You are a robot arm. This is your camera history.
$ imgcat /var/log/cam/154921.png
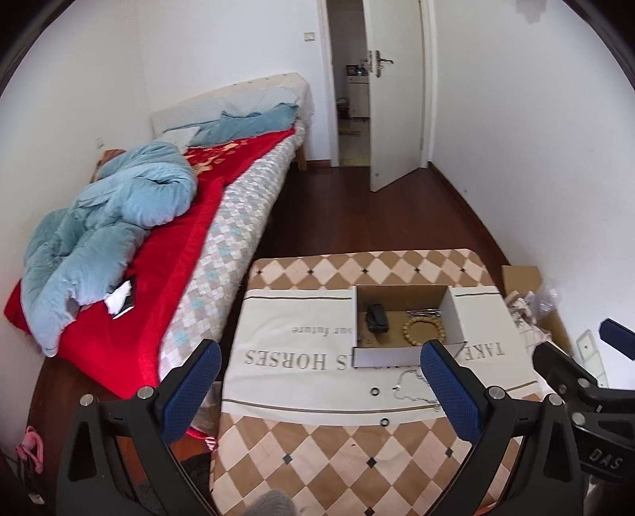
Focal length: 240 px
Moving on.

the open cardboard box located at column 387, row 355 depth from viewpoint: 0.342 meters.
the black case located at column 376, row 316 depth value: 0.386 meters.
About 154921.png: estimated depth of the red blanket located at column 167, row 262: 0.531 meters.
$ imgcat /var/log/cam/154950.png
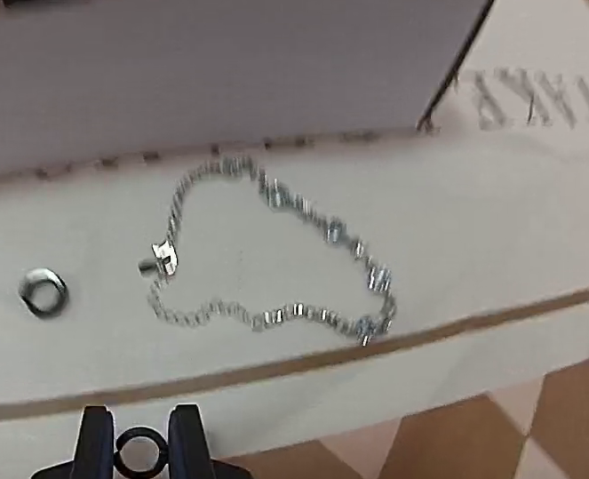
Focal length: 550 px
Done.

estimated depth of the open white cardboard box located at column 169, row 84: 0.147 meters.
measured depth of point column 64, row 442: 0.133 meters.
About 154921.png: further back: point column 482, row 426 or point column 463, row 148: Point column 463, row 148.
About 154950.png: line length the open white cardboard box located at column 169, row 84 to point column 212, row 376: 0.084 meters.
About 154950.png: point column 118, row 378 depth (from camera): 0.144 meters.
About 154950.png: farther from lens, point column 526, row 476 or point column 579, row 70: Point column 579, row 70.
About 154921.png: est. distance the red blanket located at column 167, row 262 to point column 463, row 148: 1.844 meters.
